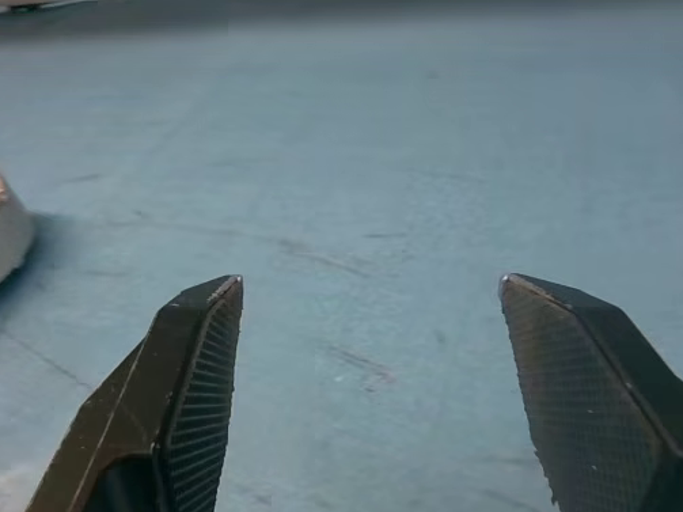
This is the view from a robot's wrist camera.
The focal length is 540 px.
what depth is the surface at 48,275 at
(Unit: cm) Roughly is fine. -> 25 cm
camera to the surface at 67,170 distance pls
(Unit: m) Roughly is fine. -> 0.32 m
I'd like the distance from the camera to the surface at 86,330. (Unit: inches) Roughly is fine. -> 9 in
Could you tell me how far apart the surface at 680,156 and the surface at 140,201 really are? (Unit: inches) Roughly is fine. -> 10 in
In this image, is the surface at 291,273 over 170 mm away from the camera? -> yes
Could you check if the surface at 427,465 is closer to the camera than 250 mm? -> yes
